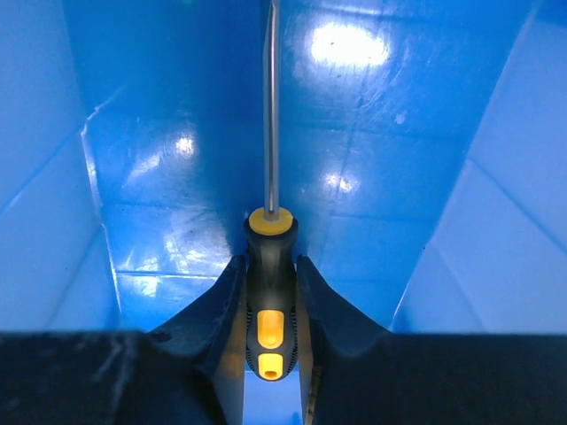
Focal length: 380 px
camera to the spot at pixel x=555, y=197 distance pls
9.7 cm

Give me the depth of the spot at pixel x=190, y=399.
4.8 cm

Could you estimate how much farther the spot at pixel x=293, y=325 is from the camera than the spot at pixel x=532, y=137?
3.8 cm

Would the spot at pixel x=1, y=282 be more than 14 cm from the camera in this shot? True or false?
false

